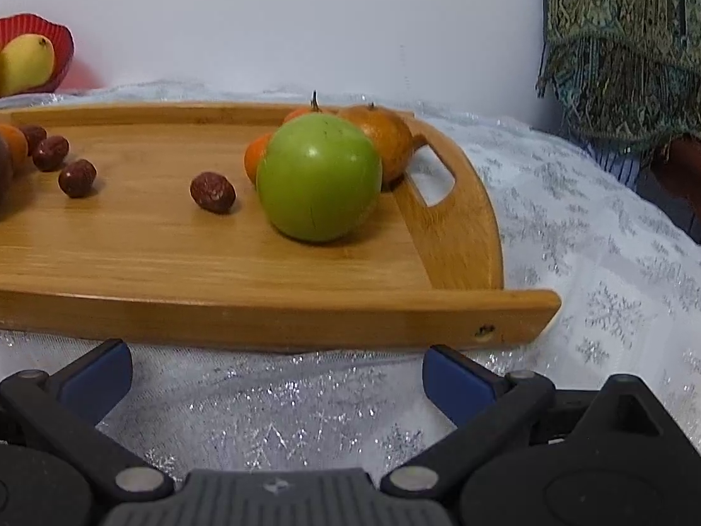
- For my lab report, what is the width of the green apple? Answer in a sentence.
- I'd put it at 55 mm.
